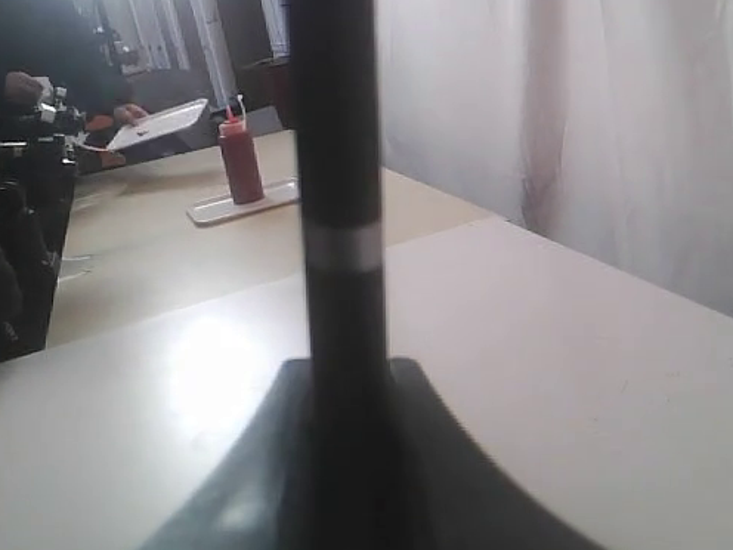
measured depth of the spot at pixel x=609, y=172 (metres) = 1.042
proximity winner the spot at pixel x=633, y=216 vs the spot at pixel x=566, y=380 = spot at pixel x=566, y=380
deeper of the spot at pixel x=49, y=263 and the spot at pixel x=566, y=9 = spot at pixel x=49, y=263
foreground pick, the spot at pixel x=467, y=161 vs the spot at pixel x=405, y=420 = spot at pixel x=405, y=420
